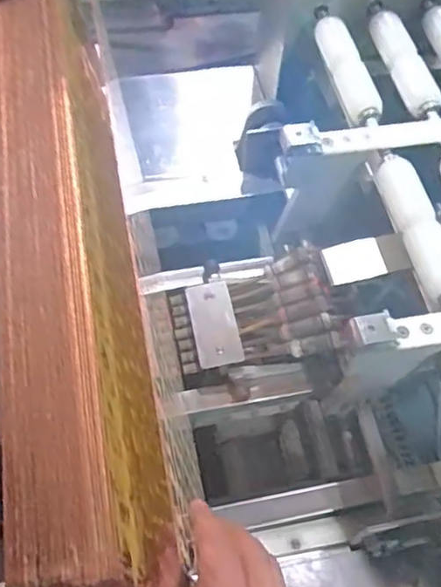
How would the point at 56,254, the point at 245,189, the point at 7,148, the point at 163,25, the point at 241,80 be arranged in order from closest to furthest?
the point at 56,254, the point at 7,148, the point at 245,189, the point at 241,80, the point at 163,25

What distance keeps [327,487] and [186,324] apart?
261 millimetres

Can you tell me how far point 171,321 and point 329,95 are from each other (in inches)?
18.84

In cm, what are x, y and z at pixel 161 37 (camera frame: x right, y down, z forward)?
(-21.3, -92.0, 219.6)

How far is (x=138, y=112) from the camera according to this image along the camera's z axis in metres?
1.036

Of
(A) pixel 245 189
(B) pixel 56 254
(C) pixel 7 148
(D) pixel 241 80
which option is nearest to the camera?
(B) pixel 56 254

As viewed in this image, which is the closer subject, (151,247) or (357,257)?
(357,257)

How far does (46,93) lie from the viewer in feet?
1.471

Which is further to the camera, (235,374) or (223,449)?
(223,449)

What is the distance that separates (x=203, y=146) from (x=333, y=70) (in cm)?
23.9

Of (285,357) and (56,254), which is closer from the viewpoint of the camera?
(56,254)

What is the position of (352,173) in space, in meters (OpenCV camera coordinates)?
(0.164, -0.150, 0.768)

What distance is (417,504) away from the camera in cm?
71.5

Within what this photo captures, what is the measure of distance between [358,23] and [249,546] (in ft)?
2.676

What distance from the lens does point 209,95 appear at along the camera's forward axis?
1.053m

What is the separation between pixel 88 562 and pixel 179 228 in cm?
69.0

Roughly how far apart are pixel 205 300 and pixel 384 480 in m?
0.307

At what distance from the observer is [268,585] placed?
33.5 centimetres

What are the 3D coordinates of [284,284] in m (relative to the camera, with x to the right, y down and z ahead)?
(0.083, -0.012, 0.805)

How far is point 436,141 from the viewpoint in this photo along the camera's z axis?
2.479ft

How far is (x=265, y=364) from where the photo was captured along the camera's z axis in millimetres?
778

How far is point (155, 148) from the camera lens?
0.981 m

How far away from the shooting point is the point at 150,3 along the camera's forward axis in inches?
86.69
